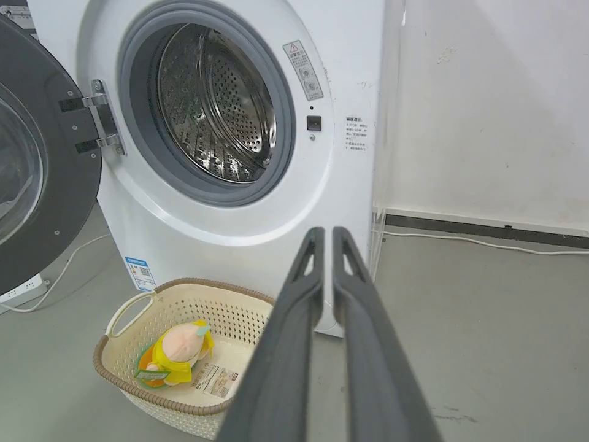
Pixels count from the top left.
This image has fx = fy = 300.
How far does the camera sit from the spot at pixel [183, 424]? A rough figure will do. Maybe 49 centimetres.
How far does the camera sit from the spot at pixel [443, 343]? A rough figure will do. Maybe 65 centimetres.
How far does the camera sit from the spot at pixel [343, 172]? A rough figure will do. Maybe 45 centimetres.
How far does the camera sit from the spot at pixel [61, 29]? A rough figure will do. Maybe 52 centimetres.
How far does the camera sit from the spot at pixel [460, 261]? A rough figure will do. Maybe 87 centimetres.
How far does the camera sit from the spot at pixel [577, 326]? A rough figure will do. Maybe 63 centimetres.
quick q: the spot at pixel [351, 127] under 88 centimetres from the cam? yes
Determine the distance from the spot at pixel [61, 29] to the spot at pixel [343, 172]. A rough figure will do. 53 centimetres or so.
